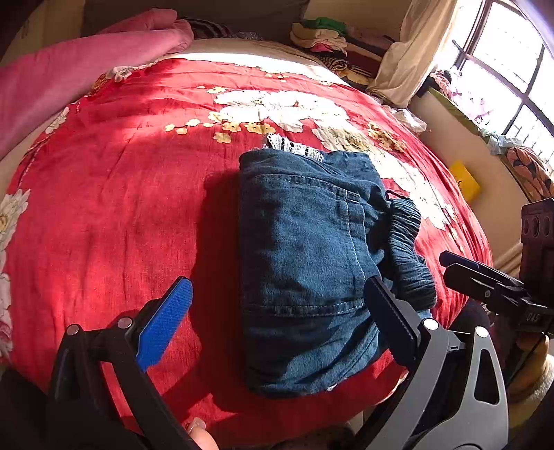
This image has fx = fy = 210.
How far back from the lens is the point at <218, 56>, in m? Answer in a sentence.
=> The estimated depth of the point at <218, 56> from the camera is 0.610 m.
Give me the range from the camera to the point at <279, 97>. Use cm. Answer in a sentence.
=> From where the picture was taken, the point at <279, 97> is about 37.4 cm away.
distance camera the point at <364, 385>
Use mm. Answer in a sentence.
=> From the viewpoint of this photo, the point at <364, 385> is 132 mm away.
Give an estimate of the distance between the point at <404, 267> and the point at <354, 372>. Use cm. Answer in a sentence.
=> A straight line from the point at <404, 267> to the point at <354, 372> would be 8.3 cm long.
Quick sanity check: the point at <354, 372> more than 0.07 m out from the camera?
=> yes
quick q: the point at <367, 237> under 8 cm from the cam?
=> no
